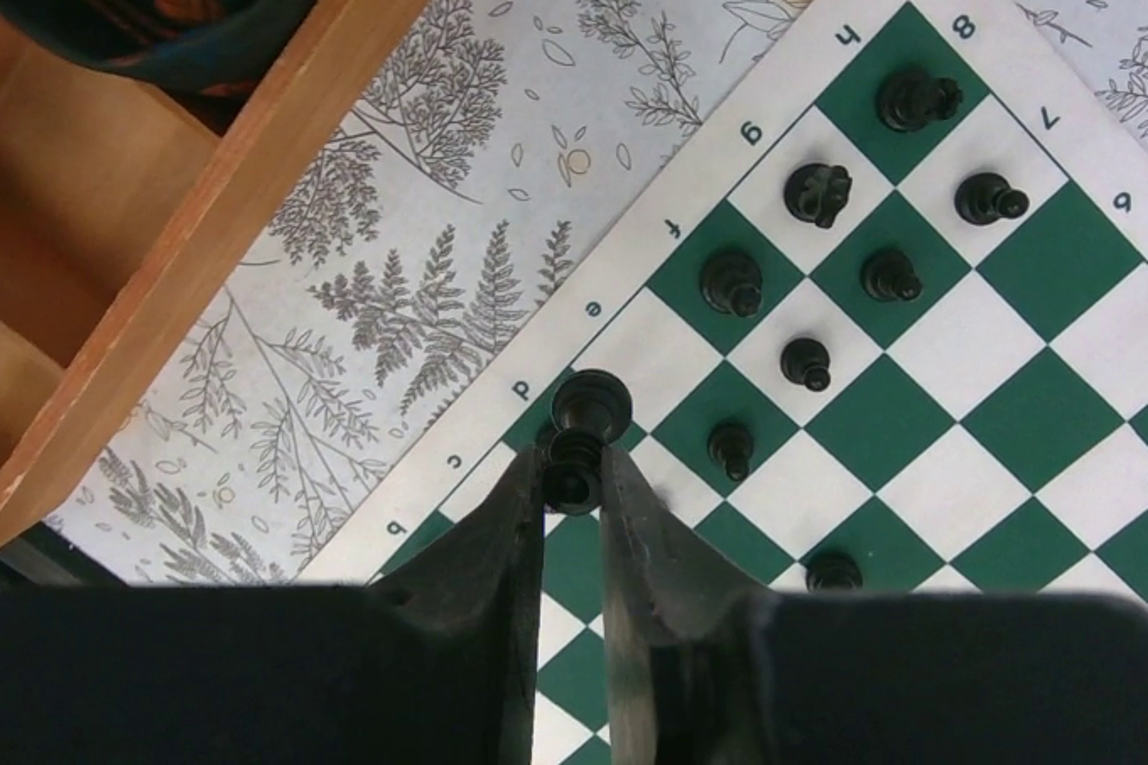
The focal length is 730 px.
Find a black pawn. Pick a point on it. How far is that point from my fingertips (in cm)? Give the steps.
Where the fingertips would meet: pixel (575, 458), depth ≈ 14.9 cm
Black pawn: pixel (986, 200), depth ≈ 21.5 cm
Forward = object depth - fingertip depth = 21.5 - 14.9 = 6.6 cm
Right of the fingertips ≈ 12.1 cm
Down from the fingertips ≈ -6.8 cm
Straight-line distance = sqrt(forward^2 + right^2 + down^2) = sqrt(6.6^2 + 12.1^2 + (-6.8)^2) = 15.4 cm
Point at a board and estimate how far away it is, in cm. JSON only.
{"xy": [1037, 444], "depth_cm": 24.6}
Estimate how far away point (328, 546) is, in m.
0.276
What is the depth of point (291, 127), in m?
0.197
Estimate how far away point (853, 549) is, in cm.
26.2
